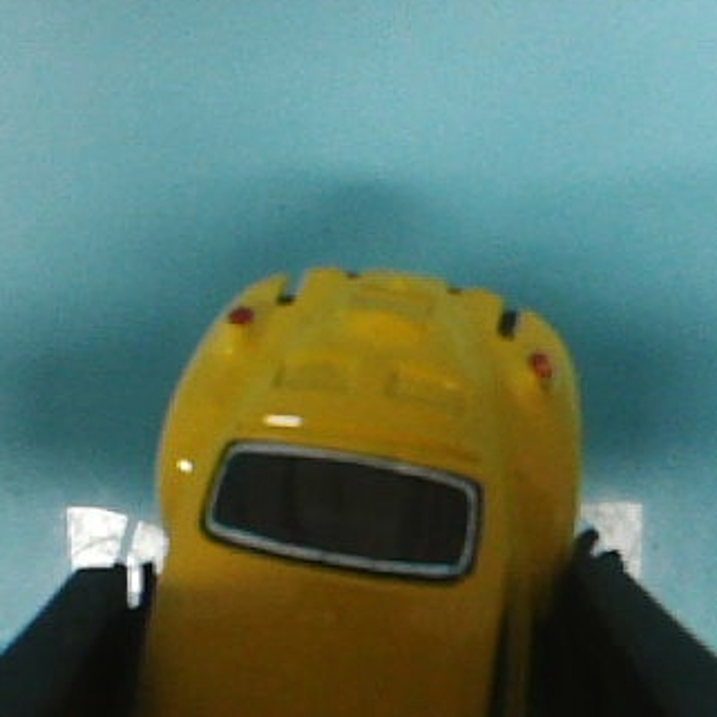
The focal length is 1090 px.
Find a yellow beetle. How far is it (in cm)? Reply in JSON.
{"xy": [367, 463], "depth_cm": 10.6}
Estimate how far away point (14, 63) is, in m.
0.170
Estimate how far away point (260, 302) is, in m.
0.128
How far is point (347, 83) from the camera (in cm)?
17.0
